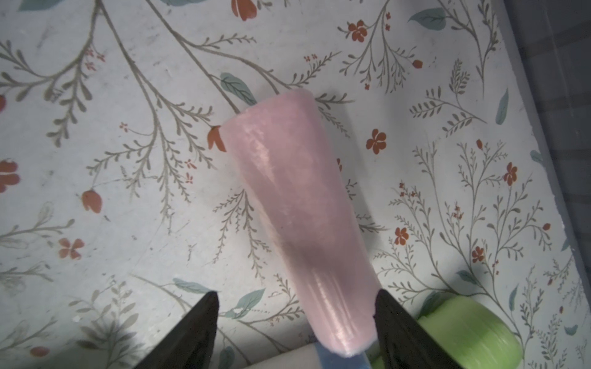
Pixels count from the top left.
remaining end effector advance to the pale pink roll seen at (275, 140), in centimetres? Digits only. 2.5
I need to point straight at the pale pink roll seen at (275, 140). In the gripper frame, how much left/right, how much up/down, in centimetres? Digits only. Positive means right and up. [-0.8, 6.3]
